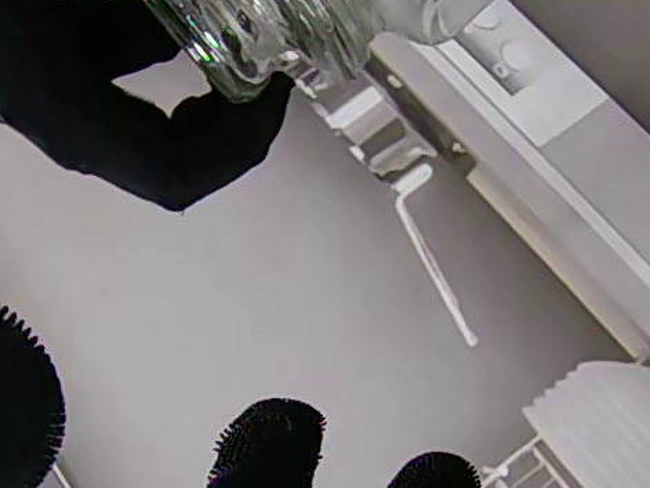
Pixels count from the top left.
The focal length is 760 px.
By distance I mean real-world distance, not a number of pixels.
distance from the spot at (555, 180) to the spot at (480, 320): 10 centimetres
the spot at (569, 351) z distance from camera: 45 centimetres
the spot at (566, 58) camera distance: 53 centimetres
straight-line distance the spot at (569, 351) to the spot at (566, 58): 20 centimetres
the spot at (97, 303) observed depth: 52 centimetres
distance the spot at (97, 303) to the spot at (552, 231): 31 centimetres
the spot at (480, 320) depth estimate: 47 centimetres
